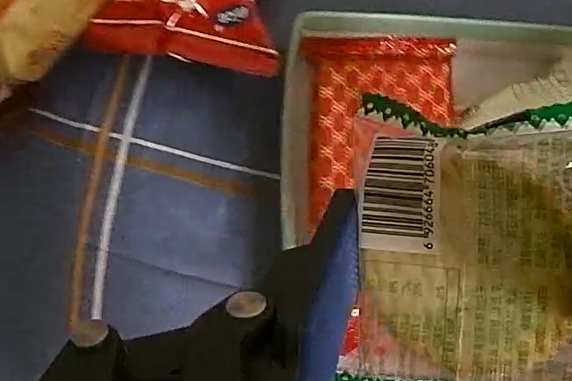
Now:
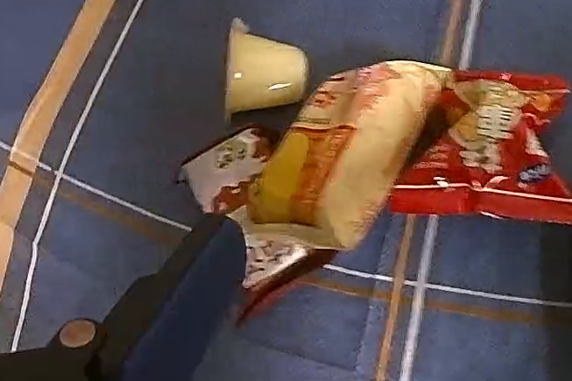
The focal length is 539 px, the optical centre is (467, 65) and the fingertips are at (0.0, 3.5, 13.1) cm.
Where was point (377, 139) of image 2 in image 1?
out of view
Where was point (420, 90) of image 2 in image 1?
out of view
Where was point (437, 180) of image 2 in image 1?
[132, 15]
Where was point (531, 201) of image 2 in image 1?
[225, 47]
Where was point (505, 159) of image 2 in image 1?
out of view
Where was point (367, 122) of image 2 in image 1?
out of view
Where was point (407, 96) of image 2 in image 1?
out of view
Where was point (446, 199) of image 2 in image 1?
[138, 36]
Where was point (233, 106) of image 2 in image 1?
out of view
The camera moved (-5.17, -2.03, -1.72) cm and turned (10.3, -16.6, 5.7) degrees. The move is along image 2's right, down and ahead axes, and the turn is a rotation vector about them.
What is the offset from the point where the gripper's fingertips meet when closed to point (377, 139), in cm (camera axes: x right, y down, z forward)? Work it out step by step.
Same point in image 1: out of view, so can't triangulate
Depth ≈ 19.3 cm
Right of the camera = (x − centre x) × depth ÷ focal length = (377 − 467) × 19.3 ÷ 539 = -3.2 cm
Down from the camera = (y − centre y) × depth ÷ focal length = (139 − 65) × 19.3 ÷ 539 = 2.6 cm
From the fingertips = (right, down, depth) − fingertips = (-3.2, 2.6, 19.3) − (0.0, 3.5, 13.1) = (-3.2, -0.9, 6.2) cm
Is that point where the fingertips would close? no
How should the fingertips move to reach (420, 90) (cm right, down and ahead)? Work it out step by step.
Same point in image 1: out of view, so can't triangulate
Depth ≈ 21.6 cm
Right of the camera = (x − centre x) × depth ÷ focal length = (420 − 467) × 21.6 ÷ 539 = -1.9 cm
Down from the camera = (y − centre y) × depth ÷ focal length = (90 − 65) × 21.6 ÷ 539 = 1.0 cm
From the fingertips = (right, down, depth) − fingertips = (-1.9, 1.0, 21.6) − (0.0, 3.5, 13.1) = (-1.9, -2.5, 8.5) cm
Is that point where the fingertips would close? no
